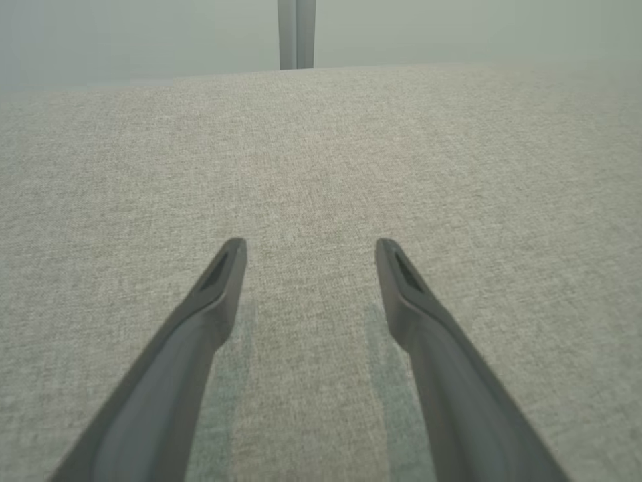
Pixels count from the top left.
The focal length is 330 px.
Is the spot at pixel column 442, row 338 less than 40 mm out from the lens? Write 1 for yes and 0 for no.

0

I need to know: is the spot at pixel column 199, row 306 over 100 mm from the camera? Write 1 for yes and 0 for no.

0

Depth to the spot at pixel column 478, row 182, please. Report lengths in millimetres. Leave out the unit.

178

Estimate how far from the lens the spot at pixel column 473, row 270 is. Report lengths in millimetres. Leave out the unit.

140

In this picture, how far from the camera is the spot at pixel column 354, row 325? Report lengths in millimetres. Leave out the unit.

121

From this vantage point, how far off is the spot at pixel column 521, row 151? Report lengths in millimetres. Leave out the unit.

202

Compute the depth of the spot at pixel column 234, row 274 in camera coordinates. Report lengths in millimetres. Leave out the unit.

89

What is the true 3D distance from the spot at pixel column 478, row 182 to the spot at pixel column 521, row 151? Report lengths in millimetres. Leave out the unit.

51

